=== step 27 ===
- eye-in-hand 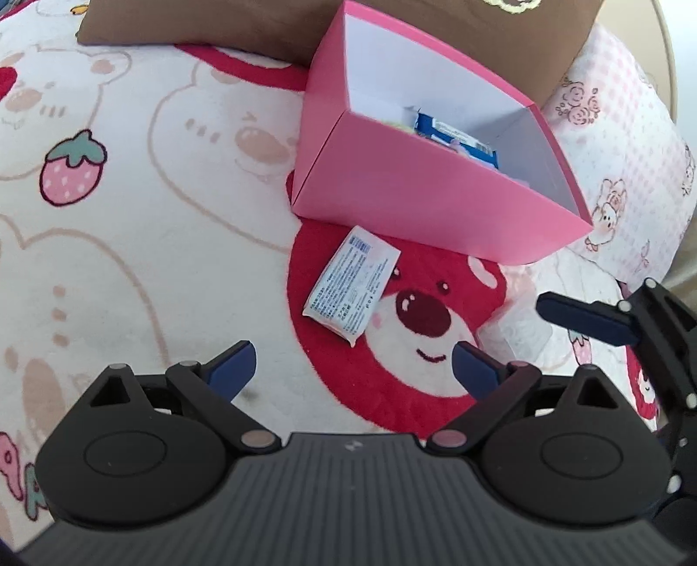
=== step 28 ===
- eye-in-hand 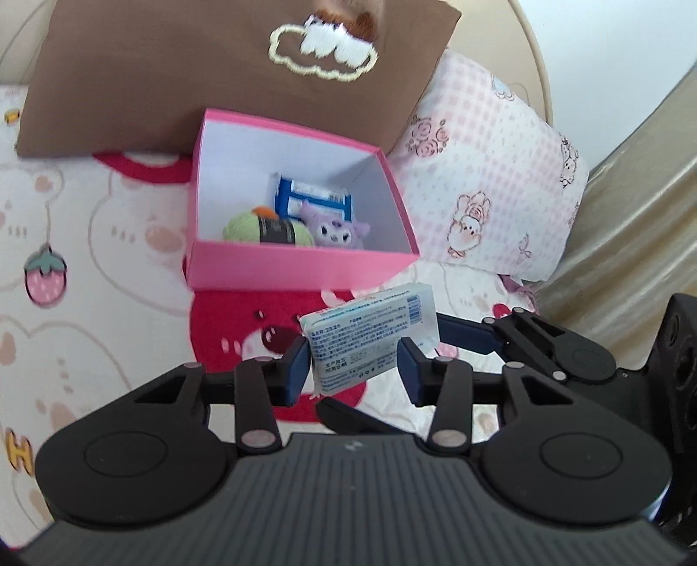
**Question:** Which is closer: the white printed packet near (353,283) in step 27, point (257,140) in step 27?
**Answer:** white printed packet near (353,283) in step 27

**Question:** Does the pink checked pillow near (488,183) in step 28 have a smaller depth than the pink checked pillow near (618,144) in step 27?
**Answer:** no

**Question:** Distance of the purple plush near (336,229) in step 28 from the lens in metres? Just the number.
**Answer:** 0.450

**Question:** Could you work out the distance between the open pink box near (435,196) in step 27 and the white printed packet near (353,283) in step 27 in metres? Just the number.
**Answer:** 0.085

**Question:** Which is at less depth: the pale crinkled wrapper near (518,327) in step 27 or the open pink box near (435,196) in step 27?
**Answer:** open pink box

